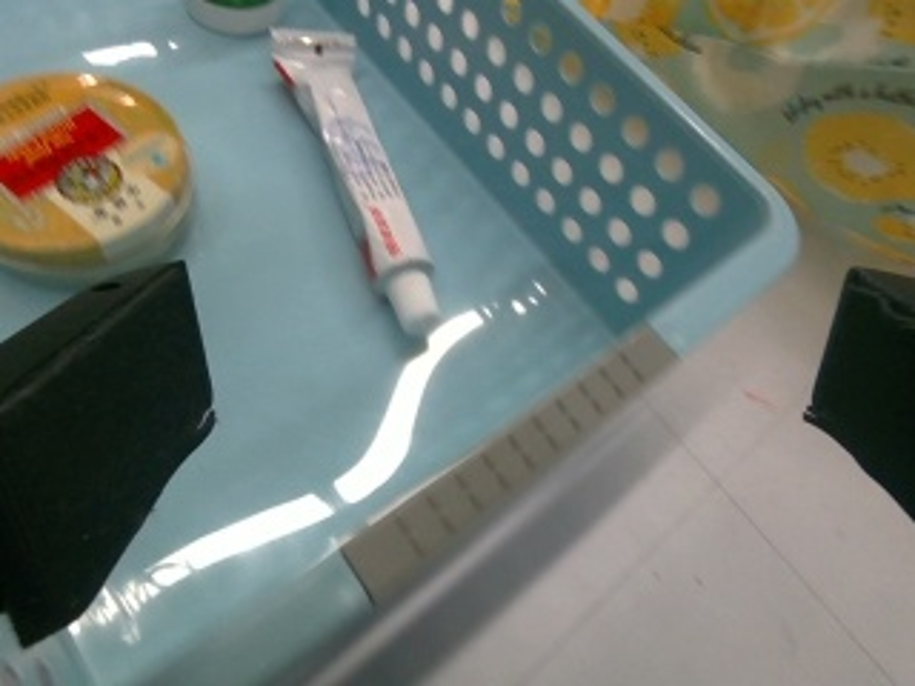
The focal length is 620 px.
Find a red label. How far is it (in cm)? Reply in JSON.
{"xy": [78, 135], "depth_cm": 19.0}
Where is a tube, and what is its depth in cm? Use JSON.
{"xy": [315, 52], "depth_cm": 25.0}
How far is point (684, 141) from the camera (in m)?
0.18
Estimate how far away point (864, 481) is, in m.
0.23
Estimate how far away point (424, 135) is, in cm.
25.9
